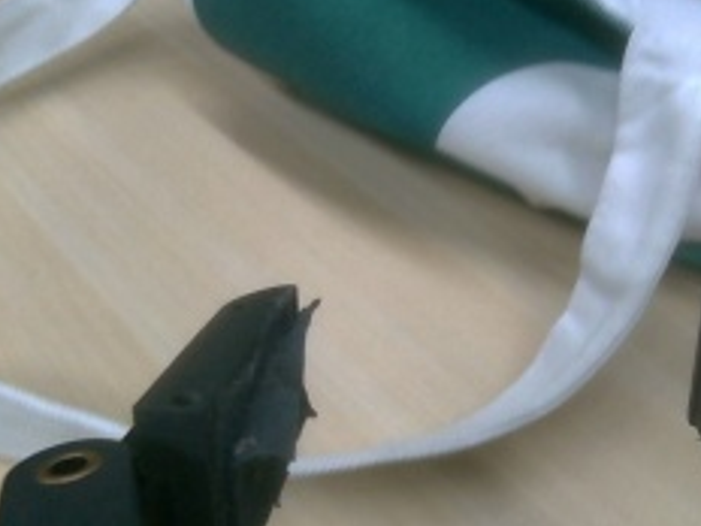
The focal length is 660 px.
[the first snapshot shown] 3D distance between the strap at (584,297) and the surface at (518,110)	0.057 m.
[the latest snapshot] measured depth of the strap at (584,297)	0.149 m.
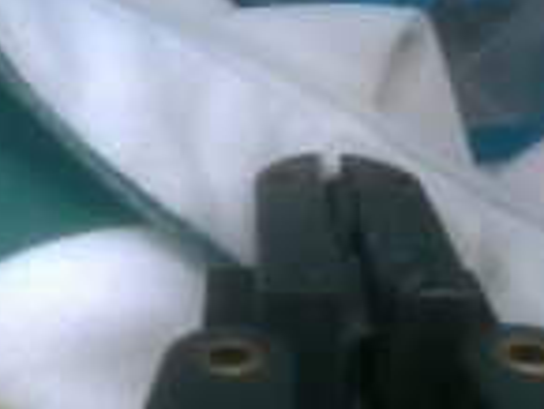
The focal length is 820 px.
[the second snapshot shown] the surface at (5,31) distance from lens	0.149 m.
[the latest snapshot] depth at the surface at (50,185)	0.131 m.
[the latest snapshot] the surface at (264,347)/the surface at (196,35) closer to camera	The surface at (264,347).
